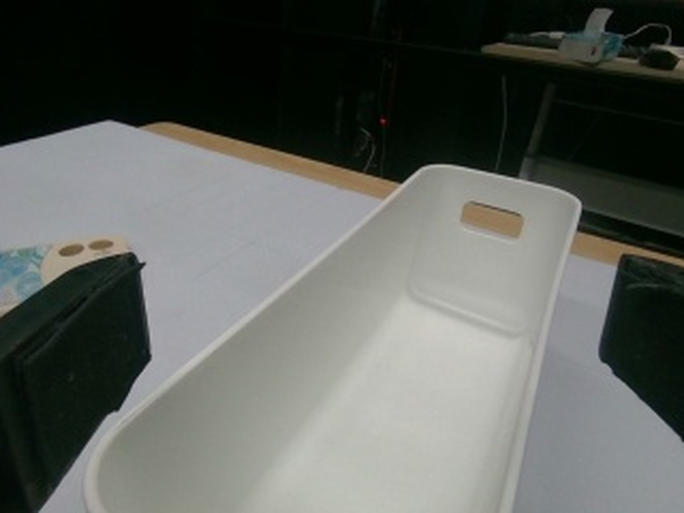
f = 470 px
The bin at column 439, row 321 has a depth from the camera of 12.7in.
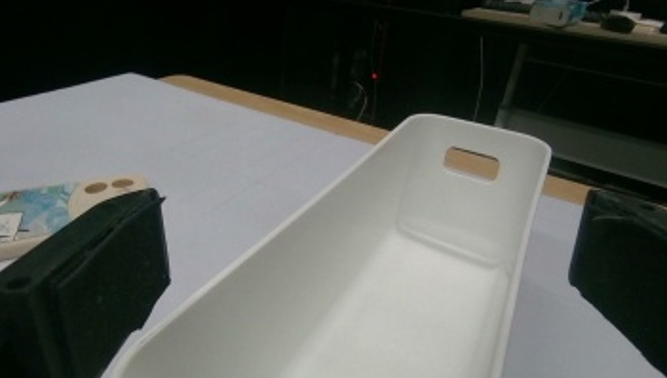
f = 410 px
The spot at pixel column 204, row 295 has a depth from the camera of 5.5in.
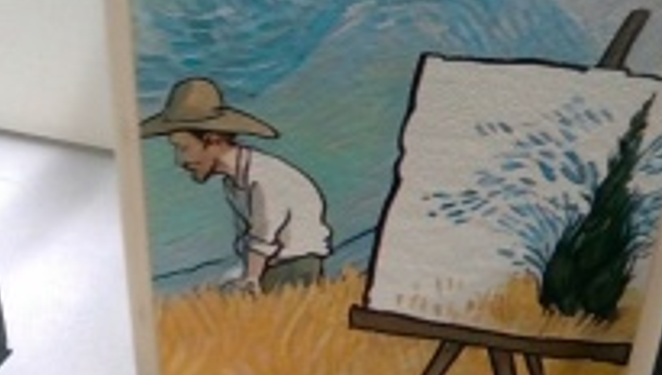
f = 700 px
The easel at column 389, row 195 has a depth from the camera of 3.6in.
